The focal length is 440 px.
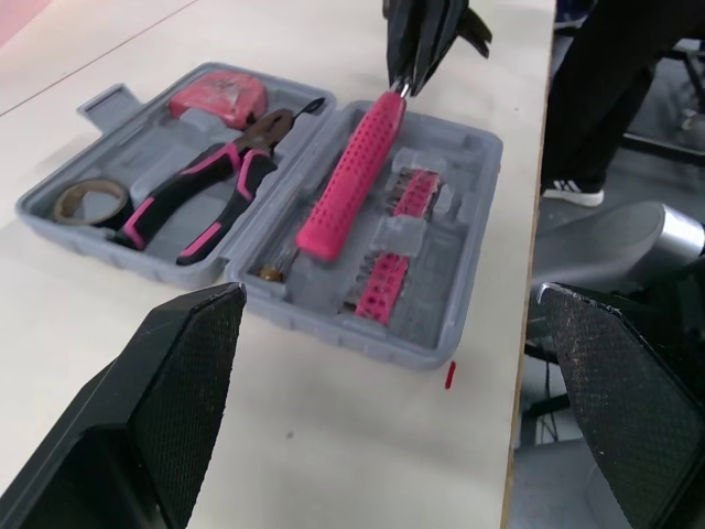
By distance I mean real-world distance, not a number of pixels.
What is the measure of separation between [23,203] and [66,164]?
0.115ft

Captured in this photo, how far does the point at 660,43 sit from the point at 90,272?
116.6cm

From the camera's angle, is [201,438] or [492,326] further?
[492,326]

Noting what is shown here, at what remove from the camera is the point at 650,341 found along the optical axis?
2.69 inches

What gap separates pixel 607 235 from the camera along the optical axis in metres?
0.396

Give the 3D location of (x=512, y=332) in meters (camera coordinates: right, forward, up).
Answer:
(0.086, 0.232, -0.039)

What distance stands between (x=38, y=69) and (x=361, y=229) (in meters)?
0.317

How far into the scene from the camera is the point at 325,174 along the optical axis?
28.3 centimetres

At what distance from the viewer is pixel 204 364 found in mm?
76

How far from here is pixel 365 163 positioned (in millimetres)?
230

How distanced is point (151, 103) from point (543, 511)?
14.91 inches

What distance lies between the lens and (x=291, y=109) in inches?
13.07

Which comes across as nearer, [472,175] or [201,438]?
[201,438]

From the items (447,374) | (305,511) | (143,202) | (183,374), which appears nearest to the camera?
(183,374)

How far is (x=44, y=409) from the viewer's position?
0.600 ft

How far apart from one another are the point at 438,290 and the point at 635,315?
0.532ft

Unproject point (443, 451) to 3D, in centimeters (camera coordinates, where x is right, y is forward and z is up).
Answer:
(4.0, 18.8, -8.3)

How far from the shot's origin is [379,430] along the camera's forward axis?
0.191 m

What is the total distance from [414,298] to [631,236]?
26.0cm

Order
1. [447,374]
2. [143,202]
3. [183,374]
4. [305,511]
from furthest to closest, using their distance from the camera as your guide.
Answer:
[143,202] → [447,374] → [305,511] → [183,374]

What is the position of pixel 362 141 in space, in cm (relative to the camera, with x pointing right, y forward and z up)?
(0.6, 23.3, 6.4)

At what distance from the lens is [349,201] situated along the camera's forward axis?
225 millimetres
